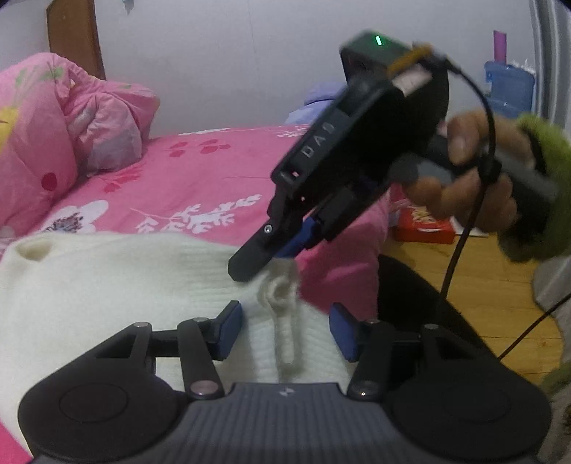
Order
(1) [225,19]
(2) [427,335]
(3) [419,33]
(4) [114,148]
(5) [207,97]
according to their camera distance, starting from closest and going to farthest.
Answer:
(2) [427,335], (4) [114,148], (3) [419,33], (1) [225,19], (5) [207,97]

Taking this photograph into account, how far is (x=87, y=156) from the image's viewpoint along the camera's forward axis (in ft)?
1.76

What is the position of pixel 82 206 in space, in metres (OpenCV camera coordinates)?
(-0.417, -0.058, 0.442)

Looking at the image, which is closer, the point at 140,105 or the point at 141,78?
the point at 140,105

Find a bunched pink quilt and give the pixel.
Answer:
(46, 133)

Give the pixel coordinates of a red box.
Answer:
(422,225)

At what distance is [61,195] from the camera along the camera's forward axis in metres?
0.51

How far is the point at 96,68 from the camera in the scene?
1360mm

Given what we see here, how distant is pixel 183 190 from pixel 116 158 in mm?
321

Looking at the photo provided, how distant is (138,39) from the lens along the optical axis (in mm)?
1178

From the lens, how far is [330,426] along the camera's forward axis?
1.77 inches

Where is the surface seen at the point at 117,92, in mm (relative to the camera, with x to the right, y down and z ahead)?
(-457, -387, 562)

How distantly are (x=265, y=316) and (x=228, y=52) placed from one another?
1.44 metres

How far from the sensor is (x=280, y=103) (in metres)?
1.27

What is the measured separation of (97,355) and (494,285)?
1.03m

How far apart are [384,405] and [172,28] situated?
1.74 m

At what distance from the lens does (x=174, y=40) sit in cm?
116.3

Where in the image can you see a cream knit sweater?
[119, 287]

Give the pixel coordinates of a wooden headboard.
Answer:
(73, 31)

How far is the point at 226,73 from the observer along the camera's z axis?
1239 millimetres

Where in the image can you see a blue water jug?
[508, 86]

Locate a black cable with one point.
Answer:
(462, 243)
